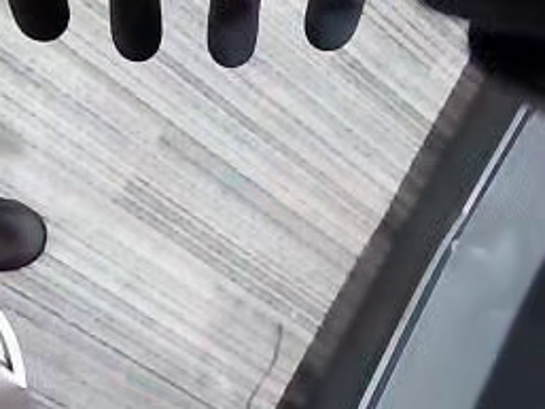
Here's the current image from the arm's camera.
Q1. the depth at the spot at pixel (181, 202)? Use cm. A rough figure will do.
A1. Approximately 63 centimetres.

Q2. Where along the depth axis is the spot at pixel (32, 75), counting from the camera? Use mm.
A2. Approximately 568 millimetres.

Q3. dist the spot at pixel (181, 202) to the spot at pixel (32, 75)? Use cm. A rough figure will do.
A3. Approximately 18 centimetres.

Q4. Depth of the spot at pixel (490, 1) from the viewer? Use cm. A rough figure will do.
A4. Approximately 7 centimetres.

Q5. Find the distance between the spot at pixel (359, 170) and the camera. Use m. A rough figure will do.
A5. Approximately 0.73 metres.

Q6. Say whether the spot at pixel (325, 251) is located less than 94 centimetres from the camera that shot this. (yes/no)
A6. Yes.

